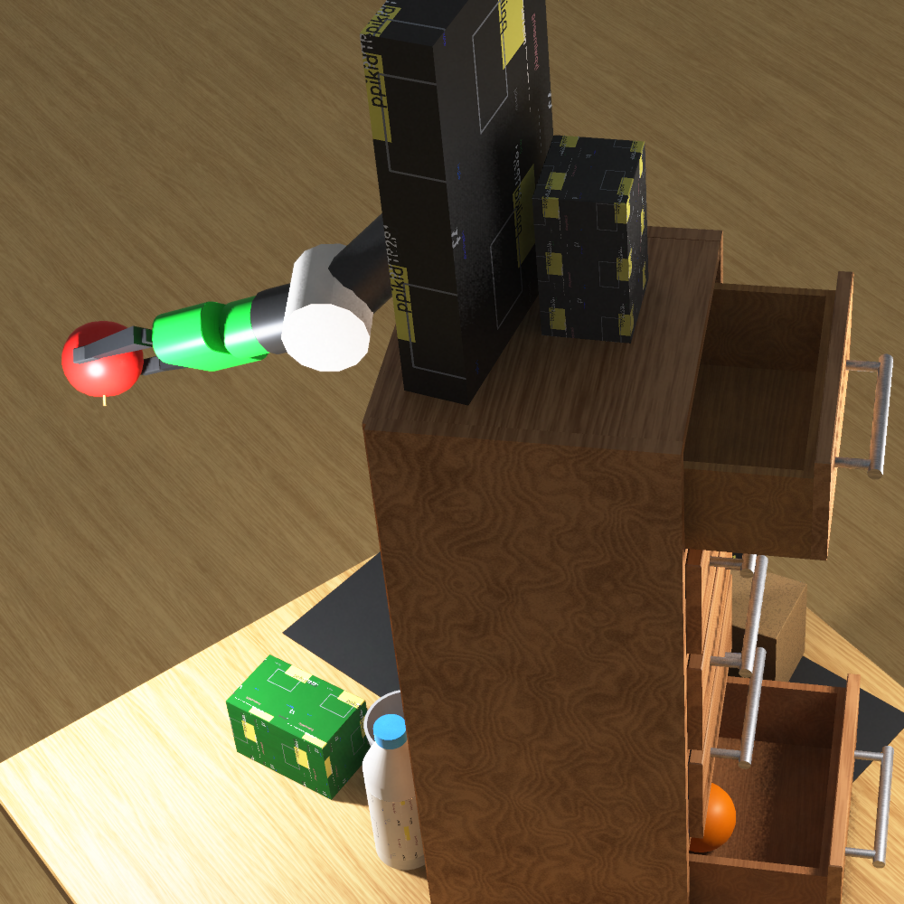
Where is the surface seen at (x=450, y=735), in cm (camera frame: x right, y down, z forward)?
(-0.1, 23.5, 187.9)

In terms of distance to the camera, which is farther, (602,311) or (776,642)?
(776,642)

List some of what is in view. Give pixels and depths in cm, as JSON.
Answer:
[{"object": "bottle", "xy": [392, 795], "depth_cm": 203.2}]

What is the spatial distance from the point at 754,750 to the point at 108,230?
2.297 m

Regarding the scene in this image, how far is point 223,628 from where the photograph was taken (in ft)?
11.124

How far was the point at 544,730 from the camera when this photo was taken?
1.850m

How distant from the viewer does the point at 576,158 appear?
1658mm

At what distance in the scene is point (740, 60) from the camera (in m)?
4.386

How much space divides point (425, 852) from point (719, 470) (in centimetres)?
53.6

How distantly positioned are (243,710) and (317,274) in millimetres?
439

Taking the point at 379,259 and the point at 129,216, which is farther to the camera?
the point at 129,216

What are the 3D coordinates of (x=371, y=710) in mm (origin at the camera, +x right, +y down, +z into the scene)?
(-77, 245, 2151)

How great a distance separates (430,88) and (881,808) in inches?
34.49

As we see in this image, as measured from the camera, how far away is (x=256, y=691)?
218.0 cm

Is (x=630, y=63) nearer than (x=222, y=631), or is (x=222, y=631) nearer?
(x=222, y=631)

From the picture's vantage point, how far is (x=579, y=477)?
1.645 metres

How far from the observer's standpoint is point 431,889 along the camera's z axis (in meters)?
2.036

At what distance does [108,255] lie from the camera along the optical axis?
409.0 cm
